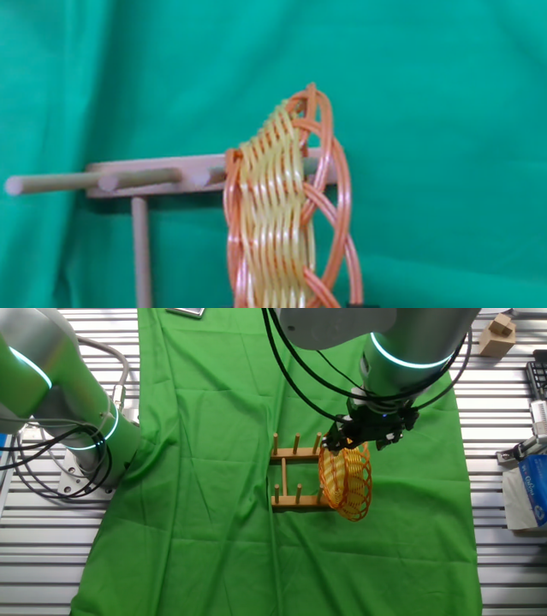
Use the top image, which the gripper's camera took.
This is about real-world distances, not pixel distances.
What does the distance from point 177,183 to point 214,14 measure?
0.344 ft

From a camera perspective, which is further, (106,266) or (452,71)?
(106,266)

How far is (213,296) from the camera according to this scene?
0.40m

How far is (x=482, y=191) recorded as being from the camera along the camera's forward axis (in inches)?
14.90

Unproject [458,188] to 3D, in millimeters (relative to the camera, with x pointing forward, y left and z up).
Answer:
(381, -107, -20)

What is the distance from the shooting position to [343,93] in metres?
0.39

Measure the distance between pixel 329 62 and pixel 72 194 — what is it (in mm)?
175

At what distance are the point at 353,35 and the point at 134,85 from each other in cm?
13.6

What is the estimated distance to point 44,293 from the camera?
1.359 ft

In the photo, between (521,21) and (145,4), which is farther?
(145,4)

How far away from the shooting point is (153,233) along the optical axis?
411mm

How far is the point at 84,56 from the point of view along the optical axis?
15.77 inches

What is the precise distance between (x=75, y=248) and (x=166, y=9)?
157 millimetres

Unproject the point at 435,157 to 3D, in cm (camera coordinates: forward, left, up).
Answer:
(38.3, -9.5, -0.2)

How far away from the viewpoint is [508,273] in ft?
1.24

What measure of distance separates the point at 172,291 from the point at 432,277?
0.16 meters

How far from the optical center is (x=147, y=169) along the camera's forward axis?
15.43 inches

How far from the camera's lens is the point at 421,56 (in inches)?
15.08

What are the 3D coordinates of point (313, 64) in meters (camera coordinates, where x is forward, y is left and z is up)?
(0.393, -0.024, 0.053)

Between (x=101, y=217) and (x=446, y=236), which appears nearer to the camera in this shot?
(x=446, y=236)

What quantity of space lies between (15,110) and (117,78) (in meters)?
0.07
